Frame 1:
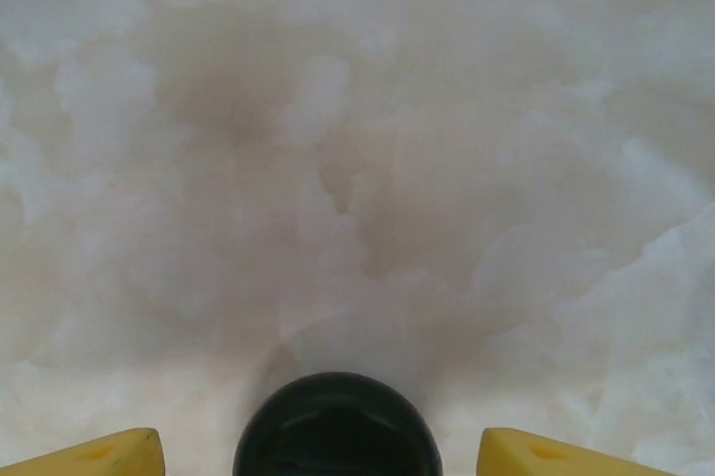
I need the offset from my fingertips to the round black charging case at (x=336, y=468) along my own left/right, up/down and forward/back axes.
right 0.4cm, then down 1.4cm, then forward 0.9cm
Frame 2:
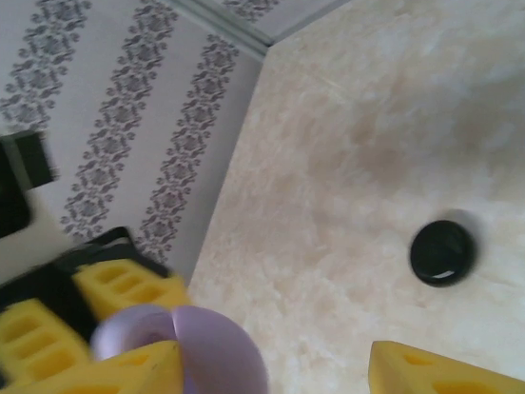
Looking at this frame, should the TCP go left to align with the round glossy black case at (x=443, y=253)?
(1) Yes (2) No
2
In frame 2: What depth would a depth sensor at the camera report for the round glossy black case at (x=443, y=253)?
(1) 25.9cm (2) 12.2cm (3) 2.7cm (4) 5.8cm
1
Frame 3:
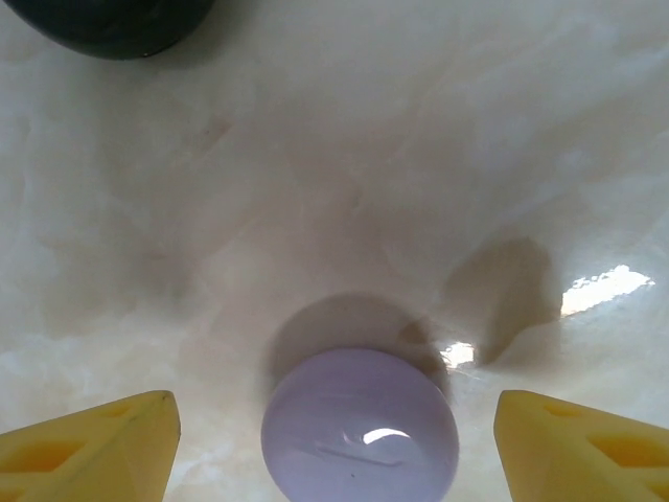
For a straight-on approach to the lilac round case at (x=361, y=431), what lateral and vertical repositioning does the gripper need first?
right 0.5cm, then down 0.1cm
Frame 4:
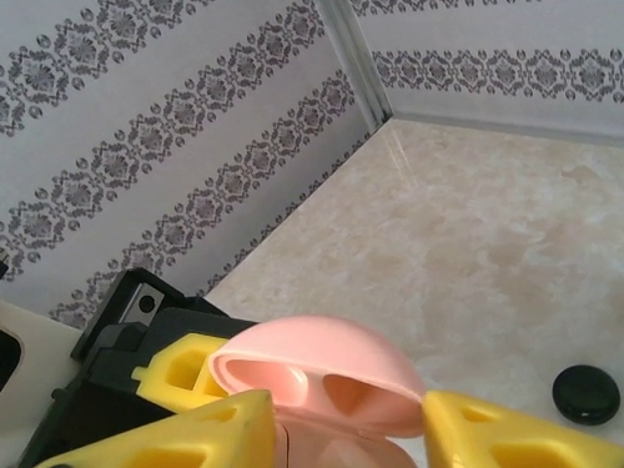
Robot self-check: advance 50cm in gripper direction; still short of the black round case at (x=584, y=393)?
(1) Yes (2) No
2
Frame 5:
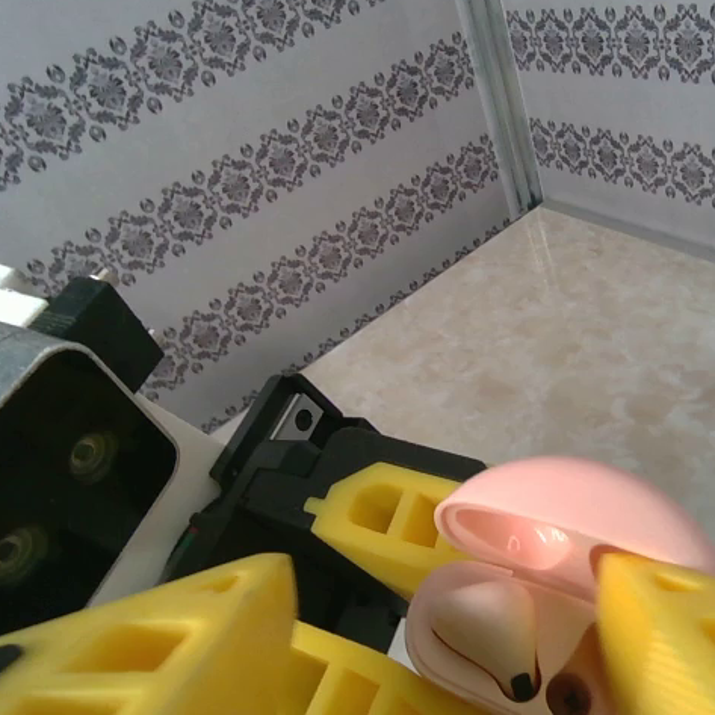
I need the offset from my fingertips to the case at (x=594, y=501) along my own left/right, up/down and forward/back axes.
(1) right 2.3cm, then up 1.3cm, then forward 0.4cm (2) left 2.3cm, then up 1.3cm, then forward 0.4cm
1
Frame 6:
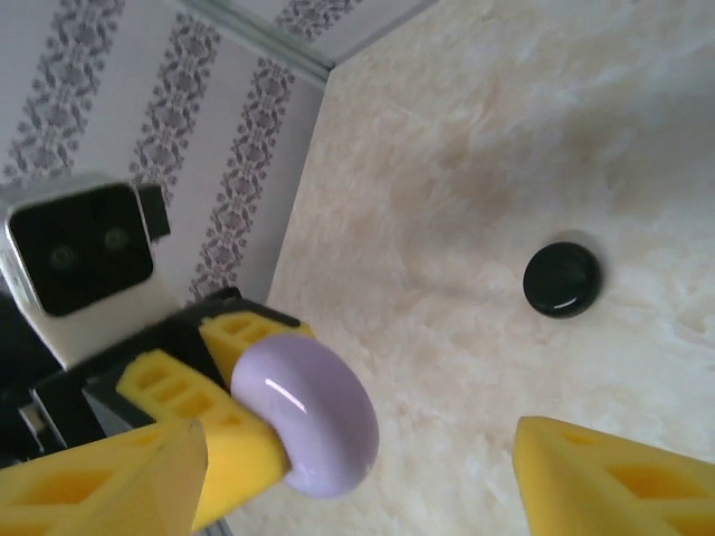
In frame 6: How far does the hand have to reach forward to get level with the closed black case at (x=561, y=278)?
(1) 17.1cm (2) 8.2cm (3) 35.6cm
1
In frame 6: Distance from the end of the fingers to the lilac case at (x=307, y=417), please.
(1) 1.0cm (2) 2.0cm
2
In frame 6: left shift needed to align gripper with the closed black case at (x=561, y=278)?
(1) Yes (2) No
2
